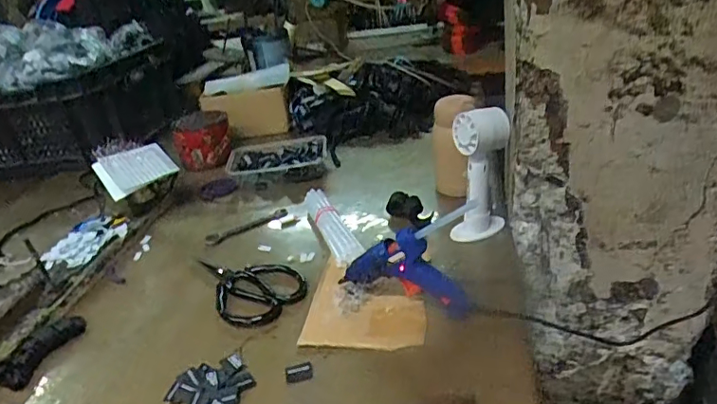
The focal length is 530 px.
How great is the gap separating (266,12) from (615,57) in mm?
1706

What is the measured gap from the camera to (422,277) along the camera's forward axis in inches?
20.99

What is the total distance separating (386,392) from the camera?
1.572ft

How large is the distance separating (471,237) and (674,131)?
25.6 centimetres

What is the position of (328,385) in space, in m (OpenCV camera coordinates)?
(-0.028, 0.171, 0.492)

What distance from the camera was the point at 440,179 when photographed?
78.8 cm

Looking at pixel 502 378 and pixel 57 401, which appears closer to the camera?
pixel 502 378

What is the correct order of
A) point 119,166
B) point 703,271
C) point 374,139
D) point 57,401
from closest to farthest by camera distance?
point 57,401 → point 703,271 → point 119,166 → point 374,139

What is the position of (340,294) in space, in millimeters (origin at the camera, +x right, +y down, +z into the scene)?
(-21, 104, 597)

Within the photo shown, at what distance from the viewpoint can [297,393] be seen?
1.610 ft

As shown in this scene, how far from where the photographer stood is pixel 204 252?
2.384ft

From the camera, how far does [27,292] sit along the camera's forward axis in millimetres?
627

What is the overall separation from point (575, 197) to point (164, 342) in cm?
46.7

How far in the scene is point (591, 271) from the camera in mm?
592

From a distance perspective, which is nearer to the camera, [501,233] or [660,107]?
[660,107]

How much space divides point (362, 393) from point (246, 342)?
14.3 cm

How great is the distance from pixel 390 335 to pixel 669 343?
0.35 meters

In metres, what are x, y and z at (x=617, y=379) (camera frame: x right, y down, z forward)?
(0.325, 0.223, 0.663)

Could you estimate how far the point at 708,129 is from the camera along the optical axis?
1.638ft

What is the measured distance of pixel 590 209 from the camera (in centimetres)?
55.9

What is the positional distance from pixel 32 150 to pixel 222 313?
75.4cm

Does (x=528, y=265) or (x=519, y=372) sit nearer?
(x=519, y=372)

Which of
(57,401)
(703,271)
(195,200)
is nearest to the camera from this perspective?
(57,401)
